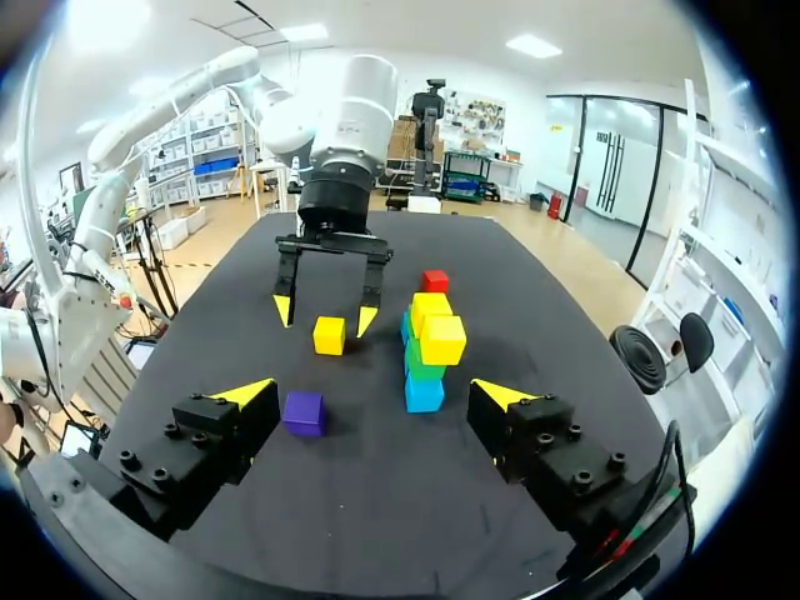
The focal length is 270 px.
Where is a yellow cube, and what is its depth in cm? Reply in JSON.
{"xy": [329, 330], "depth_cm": 27.7}
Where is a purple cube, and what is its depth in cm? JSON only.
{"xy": [304, 411], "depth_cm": 19.3}
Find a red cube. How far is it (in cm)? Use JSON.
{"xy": [434, 280], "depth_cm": 37.7}
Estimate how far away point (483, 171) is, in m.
3.88
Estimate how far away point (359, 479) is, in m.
0.17
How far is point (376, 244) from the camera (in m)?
0.29
